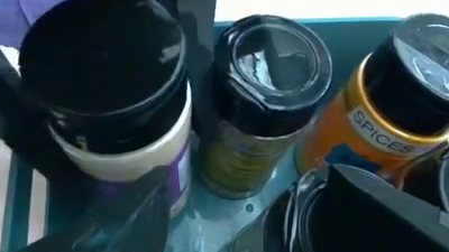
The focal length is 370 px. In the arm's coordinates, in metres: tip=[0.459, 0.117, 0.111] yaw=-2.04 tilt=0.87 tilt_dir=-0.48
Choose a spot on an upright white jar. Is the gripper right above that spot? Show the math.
Upright white jar: at (120, 103)
Going straight down, the gripper lands at: (234, 244)
Gap right in the image ≈ -0.034 m
Gap up in the image ≈ 0.011 m
Image right, in the arm's axes = (cos(yaw), sin(yaw)) = (cos(-2.04), sin(-2.04)) = (-0.452, -0.892)
Image up, in the arm's axes = (-sin(yaw), cos(yaw)) = (0.892, -0.452)
Move = gap right × image right + gap up × image up = -0.034 × (-0.452, -0.892) + 0.011 × (0.892, -0.452) = (0.025, 0.025) m
New position = tip + move = (0.459, 0.117) + (0.025, 0.025) = (0.484, 0.142) m
Distance to move = √(0.025² + 0.025²) = 0.035 m
Lined up (within 0.02 m)? 0.035 ≥ 0.02, so no
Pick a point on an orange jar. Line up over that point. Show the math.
Orange jar: at (408, 103)
Going straight down, the gripper lands at: (234, 244)
Gap right in the image ≈ 0.061 m
Gap up in the image ≈ 0.034 m
Image right, in the arm's axes = (cos(yaw), sin(yaw)) = (cos(-2.04), sin(-2.04)) = (-0.452, -0.892)
Image up, in the arm's axes = (-sin(yaw), cos(yaw)) = (0.892, -0.452)
Move = gap right × image right + gap up × image up = 0.061 × (-0.452, -0.892) + 0.034 × (0.892, -0.452) = (0.003, -0.070) m
New position = tip + move = (0.459, 0.117) + (0.003, -0.070) = (0.462, 0.047) m
Distance to move = √(0.003² + (-0.070)²) = 0.070 m
Already lined up (within 0.02 m)? 0.070 ≥ 0.02, so no
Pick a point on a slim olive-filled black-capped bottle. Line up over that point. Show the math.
Slim olive-filled black-capped bottle: at (262, 103)
Going straight down, the gripper lands at: (234, 244)
Gap right in the image ≈ 0.005 m
Gap up in the image ≈ 0.028 m
Image right, in the arm's axes = (cos(yaw), sin(yaw)) = (cos(-2.04), sin(-2.04)) = (-0.452, -0.892)
Image up, in the arm's axes = (-sin(yaw), cos(yaw)) = (0.892, -0.452)
Move = gap right × image right + gap up × image up = 0.005 × (-0.452, -0.892) + 0.028 × (0.892, -0.452) = (0.023, -0.017) m
New position = tip + move = (0.459, 0.117) + (0.023, -0.017) = (0.482, 0.100) m
Distance to move = √(0.023² + (-0.017)²) = 0.029 m
Already lined up (within 0.02 m)? 0.029 ≥ 0.02, so no
